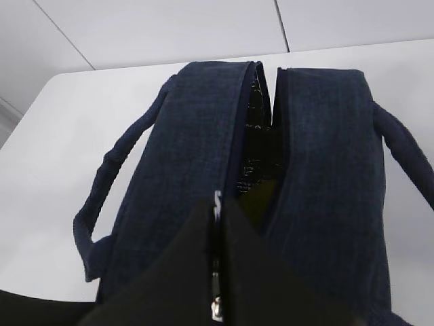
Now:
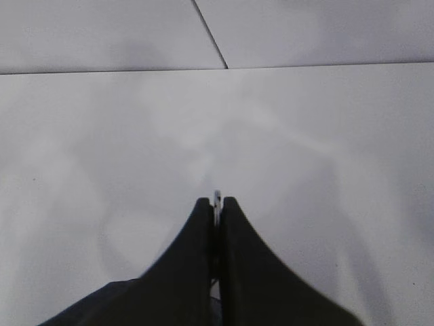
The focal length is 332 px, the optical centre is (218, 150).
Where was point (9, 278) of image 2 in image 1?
[117, 197]
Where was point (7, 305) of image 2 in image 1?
[115, 215]
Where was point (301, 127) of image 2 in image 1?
hidden
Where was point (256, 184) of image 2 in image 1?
hidden
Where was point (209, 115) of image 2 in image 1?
[272, 81]
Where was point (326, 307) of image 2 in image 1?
on the gripper
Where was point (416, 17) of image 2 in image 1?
out of view
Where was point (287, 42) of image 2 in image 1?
[333, 23]
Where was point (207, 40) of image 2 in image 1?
[273, 25]
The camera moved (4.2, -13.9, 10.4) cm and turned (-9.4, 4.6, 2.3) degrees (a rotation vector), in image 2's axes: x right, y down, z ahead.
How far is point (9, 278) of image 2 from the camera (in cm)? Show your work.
In image 1: (117, 197)
Lens distortion: small
Corrected for the turn = (117, 197) rotated by (9.4, -4.6, -2.3) degrees = (89, 147)
Parallax in y = 147 - 278 = -131 px
Pixels from centre = 147 - 150 = -3 px
Depth = (focal length * move down - pixels from centre * move ahead) / parallax = (332 * (-13.9) - (-3) * 10.4) / (-131) = (-4614.8 - (-31.2)) / (-131) = -4583.6 / (-131) = 35.0 cm
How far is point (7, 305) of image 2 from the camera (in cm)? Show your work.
In image 1: (115, 215)
Lens distortion: small
Corrected for the turn = (115, 215) rotated by (9.4, -4.6, -2.3) degrees = (89, 165)
Parallax in y = 165 - 305 = -140 px
Pixels from centre = 165 - 150 = 15 px
Depth = (focal length * move down - pixels from centre * move ahead) / parallax = (332 * (-13.9) - 15 * 10.4) / (-140) = (-4614.8 - 156) / (-140) = -4770.8 / (-140) = 34.1 cm
